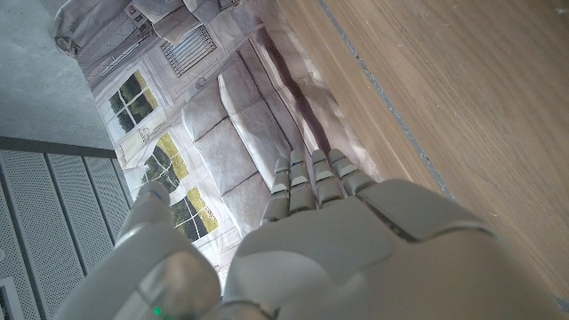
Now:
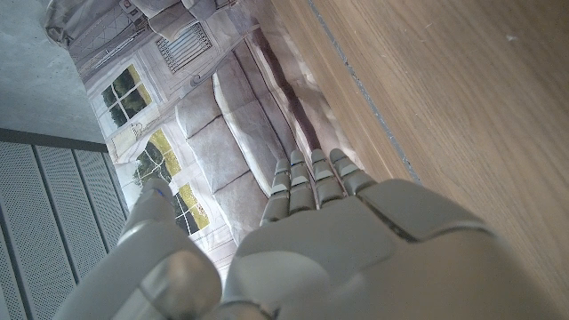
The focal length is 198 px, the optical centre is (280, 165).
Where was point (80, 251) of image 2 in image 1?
[92, 256]
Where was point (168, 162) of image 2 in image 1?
[176, 165]
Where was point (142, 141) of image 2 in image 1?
[150, 146]
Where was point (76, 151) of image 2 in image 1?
[86, 158]
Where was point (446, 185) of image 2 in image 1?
[472, 180]
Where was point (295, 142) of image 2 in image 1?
[303, 141]
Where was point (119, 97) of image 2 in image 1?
[126, 102]
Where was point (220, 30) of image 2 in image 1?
[224, 31]
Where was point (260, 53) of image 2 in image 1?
[265, 53]
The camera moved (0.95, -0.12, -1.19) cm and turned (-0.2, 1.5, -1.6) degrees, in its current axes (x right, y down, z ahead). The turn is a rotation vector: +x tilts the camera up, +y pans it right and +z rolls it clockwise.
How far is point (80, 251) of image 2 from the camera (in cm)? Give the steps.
Match in image 1: (92, 256)
Lens distortion: small, but non-square pixels can throw off triangulation
Depth by eye ≈ 114.2 cm
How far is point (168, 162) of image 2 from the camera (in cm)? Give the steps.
Match in image 1: (176, 165)
Lens distortion: small
Without the rotation = (176, 165) rotated by (0.2, -1.5, 1.6) degrees = (169, 161)
Parallax in x = 169 - 168 = 1 px, too small to triangulate
Depth by eye ≈ 66.1 cm
